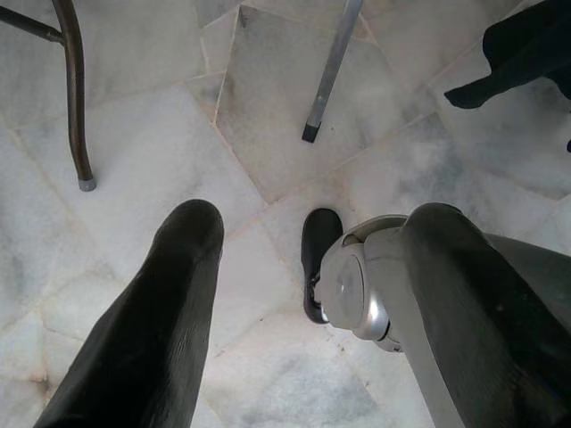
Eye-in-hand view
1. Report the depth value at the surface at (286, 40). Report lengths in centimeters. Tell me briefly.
The surface at (286, 40) lies at roughly 57.2cm from the camera.
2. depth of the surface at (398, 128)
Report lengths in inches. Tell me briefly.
In camera coordinates, the surface at (398, 128) has a depth of 23.1in.
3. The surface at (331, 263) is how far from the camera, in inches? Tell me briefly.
From where the picture was taken, the surface at (331, 263) is about 13.1in away.
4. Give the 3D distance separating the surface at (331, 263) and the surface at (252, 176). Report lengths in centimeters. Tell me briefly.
The distance from the surface at (331, 263) to the surface at (252, 176) is 28.9cm.
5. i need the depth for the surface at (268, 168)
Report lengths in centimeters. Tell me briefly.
The z-distance from the camera to the surface at (268, 168) is 58.2cm.
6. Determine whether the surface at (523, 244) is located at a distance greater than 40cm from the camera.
No
